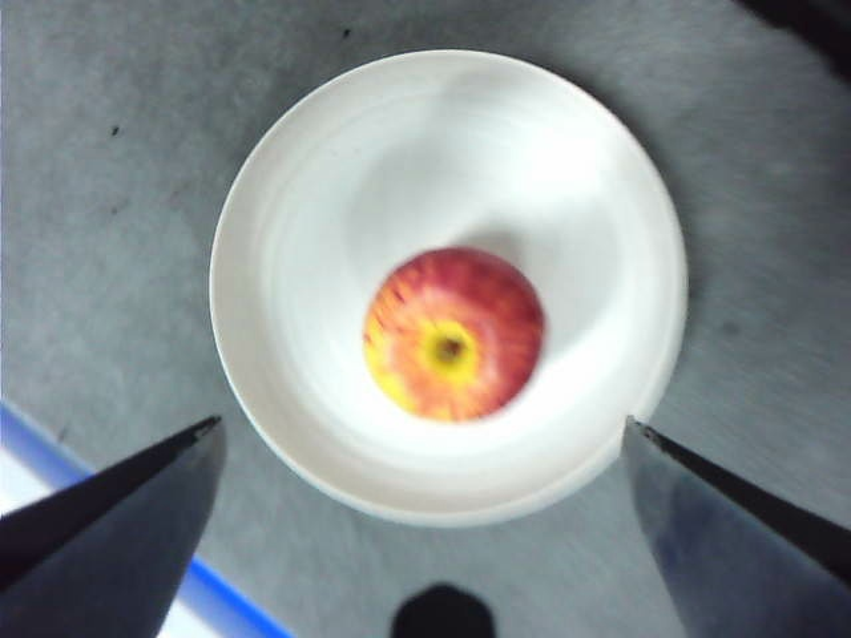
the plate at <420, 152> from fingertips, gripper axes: 0.6 cm left, 4.5 cm up, 16.0 cm forward.
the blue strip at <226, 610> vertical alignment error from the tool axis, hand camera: 18.3 cm down.
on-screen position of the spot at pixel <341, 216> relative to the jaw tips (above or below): Above.
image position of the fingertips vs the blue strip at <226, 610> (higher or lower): Higher.
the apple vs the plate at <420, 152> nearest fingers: The apple.
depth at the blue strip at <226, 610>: 31.2 cm.
